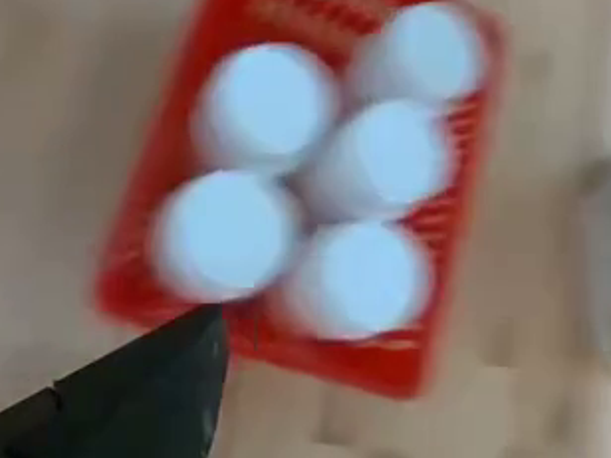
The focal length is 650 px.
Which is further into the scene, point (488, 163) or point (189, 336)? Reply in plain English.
Point (488, 163), I'd say.
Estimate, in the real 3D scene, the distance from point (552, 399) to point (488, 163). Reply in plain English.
approx 117 millimeters
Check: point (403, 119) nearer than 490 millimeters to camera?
Yep.
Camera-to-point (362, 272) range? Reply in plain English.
Maybe 199 millimeters.
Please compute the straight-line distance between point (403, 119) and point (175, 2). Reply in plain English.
About 122 millimeters, straight-line.
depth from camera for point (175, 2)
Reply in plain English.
Point (175, 2) sits about 275 millimeters away.
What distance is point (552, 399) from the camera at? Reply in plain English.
293 millimeters or so.
